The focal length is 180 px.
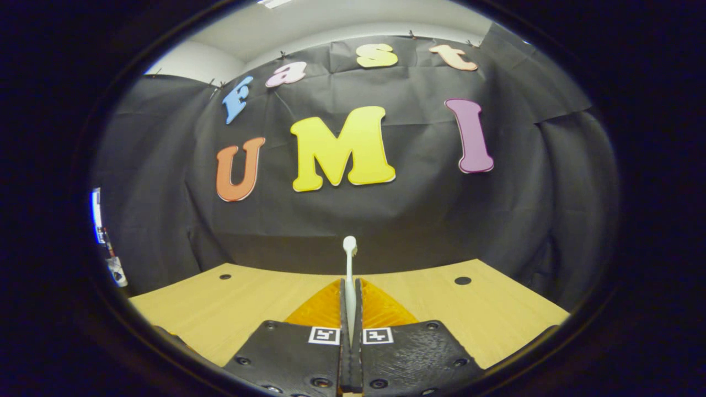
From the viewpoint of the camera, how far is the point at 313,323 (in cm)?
7.7

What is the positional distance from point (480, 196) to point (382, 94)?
55.1 cm

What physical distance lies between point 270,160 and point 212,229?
19.93 inches

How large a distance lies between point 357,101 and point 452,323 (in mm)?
815

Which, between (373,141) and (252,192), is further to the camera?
(252,192)

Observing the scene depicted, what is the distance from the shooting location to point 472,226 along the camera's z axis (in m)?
0.50

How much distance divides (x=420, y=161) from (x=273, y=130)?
591mm

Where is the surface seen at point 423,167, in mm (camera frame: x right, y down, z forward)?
(216, -125, 514)

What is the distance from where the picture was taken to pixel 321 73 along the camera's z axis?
0.61 m

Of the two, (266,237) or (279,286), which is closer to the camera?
(279,286)

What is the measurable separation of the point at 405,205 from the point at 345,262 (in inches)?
11.56

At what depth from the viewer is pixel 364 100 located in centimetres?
56.5

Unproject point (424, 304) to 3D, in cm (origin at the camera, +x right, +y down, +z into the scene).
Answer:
(17.0, 27.8, 33.8)

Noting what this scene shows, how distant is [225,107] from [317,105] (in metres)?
0.66

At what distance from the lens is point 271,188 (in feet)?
2.01

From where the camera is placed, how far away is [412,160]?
1.716 feet

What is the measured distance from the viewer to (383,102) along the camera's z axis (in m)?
0.55

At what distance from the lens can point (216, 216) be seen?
655 mm

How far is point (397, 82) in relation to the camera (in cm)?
54.7

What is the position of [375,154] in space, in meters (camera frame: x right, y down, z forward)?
(0.068, -0.180, 0.550)

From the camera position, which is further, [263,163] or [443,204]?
[263,163]
